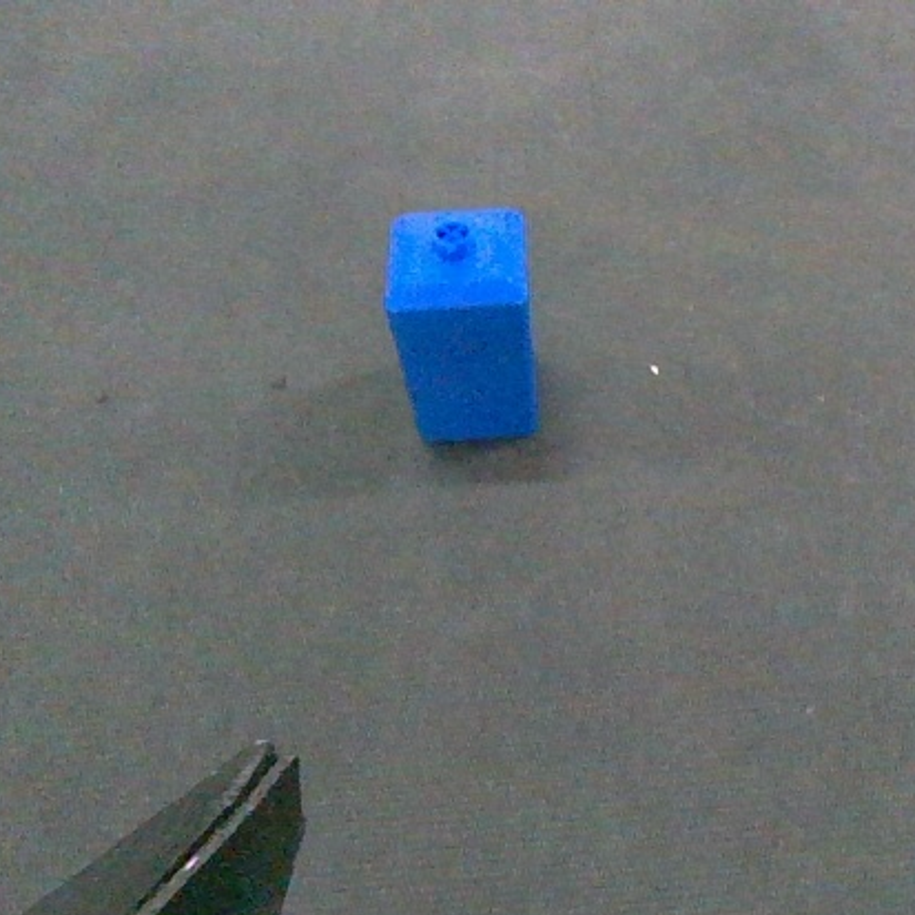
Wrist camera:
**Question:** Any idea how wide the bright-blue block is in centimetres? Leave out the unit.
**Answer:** 4.5

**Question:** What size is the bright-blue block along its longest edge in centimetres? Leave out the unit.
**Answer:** 8.4

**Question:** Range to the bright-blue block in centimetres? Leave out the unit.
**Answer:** 29.2

